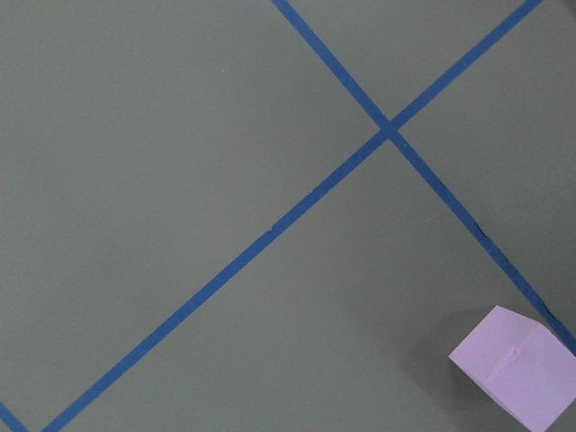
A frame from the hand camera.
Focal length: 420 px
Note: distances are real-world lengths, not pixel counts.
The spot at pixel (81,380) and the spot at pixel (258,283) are 17.0cm apart.
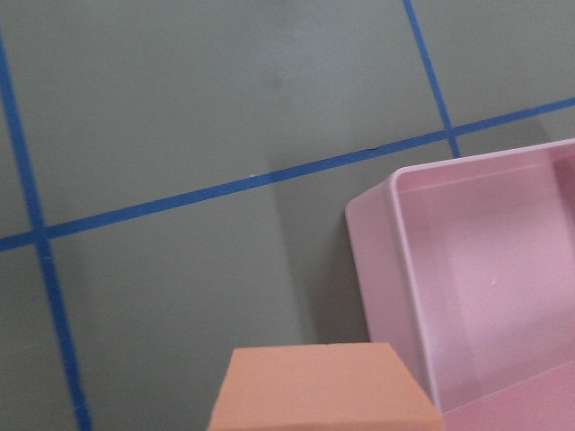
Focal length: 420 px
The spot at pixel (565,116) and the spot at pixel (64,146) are 55.5cm apart.
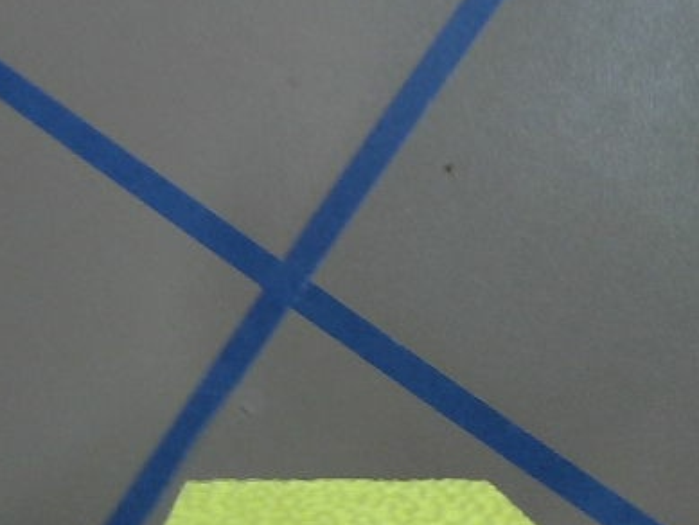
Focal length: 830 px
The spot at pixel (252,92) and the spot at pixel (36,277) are 8.9cm apart.
